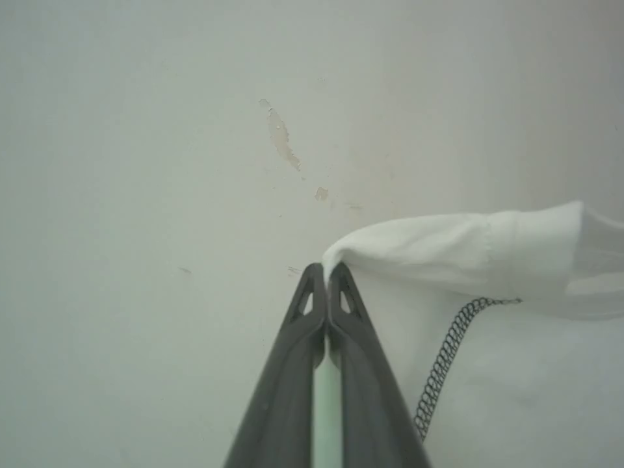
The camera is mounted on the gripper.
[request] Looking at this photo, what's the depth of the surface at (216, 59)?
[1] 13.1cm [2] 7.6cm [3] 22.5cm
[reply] [3]
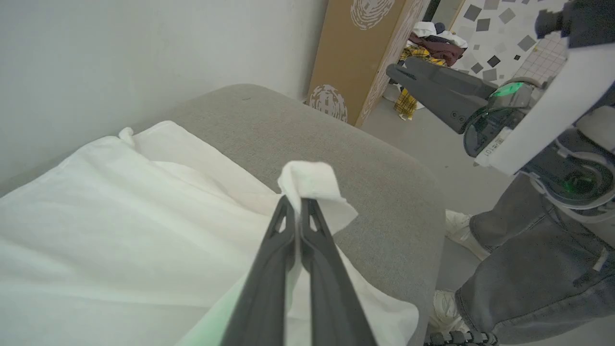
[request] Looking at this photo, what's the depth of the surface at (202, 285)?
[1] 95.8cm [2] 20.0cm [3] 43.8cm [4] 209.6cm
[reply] [2]
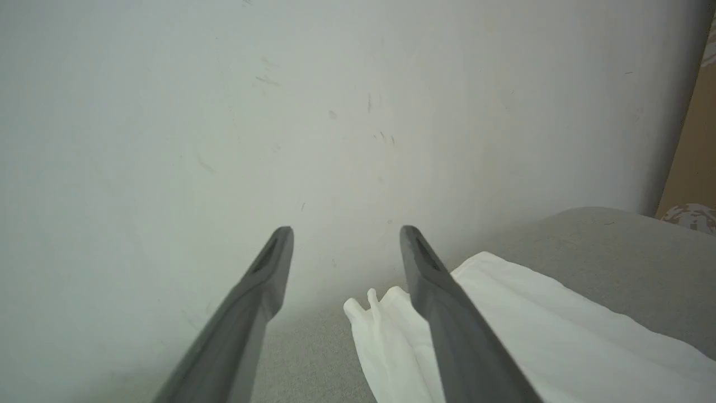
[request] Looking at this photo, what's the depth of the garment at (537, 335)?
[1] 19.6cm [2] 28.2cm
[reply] [2]
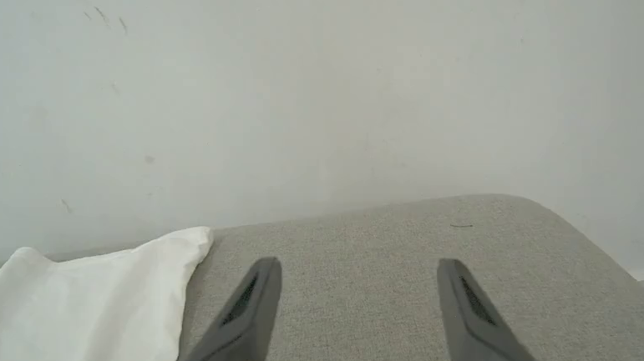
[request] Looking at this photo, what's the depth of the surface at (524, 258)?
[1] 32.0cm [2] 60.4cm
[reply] [1]
